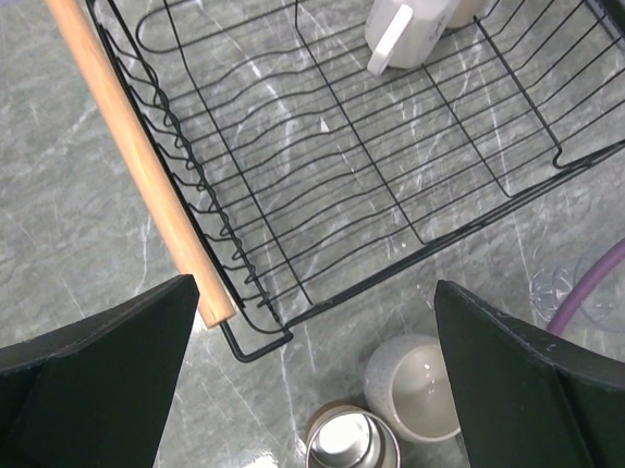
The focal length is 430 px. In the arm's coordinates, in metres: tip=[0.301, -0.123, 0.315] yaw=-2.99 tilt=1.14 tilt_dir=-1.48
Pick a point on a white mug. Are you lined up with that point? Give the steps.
White mug: pixel (414, 5)
Spot straight below the gripper: (294, 317)
Gap right in the image ≈ 0.104 m
Gap up in the image ≈ 0.296 m
Image right, in the arm's axes = (cos(yaw), sin(yaw)) = (cos(-2.99), sin(-2.99)) = (-0.989, -0.151)
Image up, in the arm's axes = (-sin(yaw), cos(yaw)) = (0.151, -0.989)
Move = gap right × image right + gap up × image up = 0.104 × (-0.989, -0.151) + 0.296 × (0.151, -0.989) = (-0.058, -0.308) m
Goal = tip + move = (0.301, -0.123) + (-0.058, -0.308) = (0.243, -0.431) m
Length of the move = √((-0.058)² + (-0.308)²) = 0.313 m
Lined up (within 0.02 m)? 0.313 ≥ 0.02, so no
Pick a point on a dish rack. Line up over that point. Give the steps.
Dish rack: pixel (322, 174)
Spot straight below the gripper: (294, 317)
Gap right in the image ≈ 0.032 m
Gap up in the image ≈ 0.168 m
Image right, in the arm's axes = (cos(yaw), sin(yaw)) = (cos(-2.99), sin(-2.99)) = (-0.989, -0.151)
Image up, in the arm's axes = (-sin(yaw), cos(yaw)) = (0.151, -0.989)
Move = gap right × image right + gap up × image up = 0.032 × (-0.989, -0.151) + 0.168 × (0.151, -0.989) = (-0.006, -0.171) m
Goal = tip + move = (0.301, -0.123) + (-0.006, -0.171) = (0.295, -0.294) m
Length of the move = √((-0.006)² + (-0.171)²) = 0.171 m
Lined up already (within 0.02 m)? 0.171 ≥ 0.02, so no
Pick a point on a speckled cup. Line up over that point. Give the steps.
Speckled cup: pixel (406, 381)
Spot straight below the gripper: (294, 317)
Gap right in the image ≈ 0.123 m
Gap up in the image ≈ -0.051 m
Image right, in the arm's axes = (cos(yaw), sin(yaw)) = (cos(-2.99), sin(-2.99)) = (-0.989, -0.151)
Image up, in the arm's axes = (-sin(yaw), cos(yaw)) = (0.151, -0.989)
Move = gap right × image right + gap up × image up = 0.123 × (-0.989, -0.151) + (-0.051) × (0.151, -0.989) = (-0.129, 0.032) m
Goal = tip + move = (0.301, -0.123) + (-0.129, 0.032) = (0.172, -0.091) m
Length of the move = √((-0.129)² + 0.032²) = 0.133 m
Lined up already (within 0.02 m)? 0.133 ≥ 0.02, so no
